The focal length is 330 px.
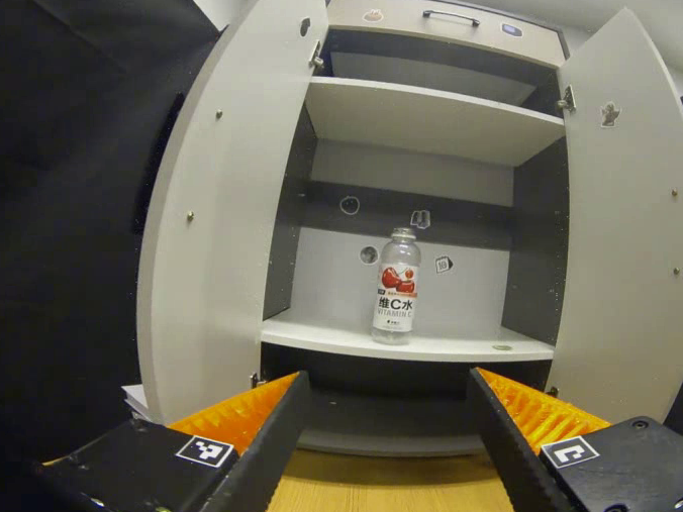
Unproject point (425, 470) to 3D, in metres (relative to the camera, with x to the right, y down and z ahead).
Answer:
(0.135, 0.478, 0.489)

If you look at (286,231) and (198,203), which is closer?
(198,203)

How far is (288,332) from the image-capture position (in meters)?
0.458

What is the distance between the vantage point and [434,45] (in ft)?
1.575

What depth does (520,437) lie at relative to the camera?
79 millimetres

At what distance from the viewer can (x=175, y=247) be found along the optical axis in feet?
0.643

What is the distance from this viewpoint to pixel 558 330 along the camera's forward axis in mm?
424

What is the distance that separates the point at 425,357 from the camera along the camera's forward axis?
1.355 ft

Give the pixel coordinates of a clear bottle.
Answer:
(394, 285)

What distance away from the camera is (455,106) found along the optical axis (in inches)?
18.14

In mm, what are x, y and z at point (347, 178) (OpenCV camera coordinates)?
(9, -188, 687)

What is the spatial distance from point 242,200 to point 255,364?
0.235m

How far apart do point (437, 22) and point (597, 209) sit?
493 mm

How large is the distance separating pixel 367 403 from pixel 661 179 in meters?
0.659

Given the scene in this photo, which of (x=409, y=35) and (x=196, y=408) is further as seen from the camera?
(x=409, y=35)

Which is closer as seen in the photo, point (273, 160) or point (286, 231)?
point (273, 160)

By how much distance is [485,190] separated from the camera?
2.209 ft

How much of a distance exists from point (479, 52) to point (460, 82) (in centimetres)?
12.0
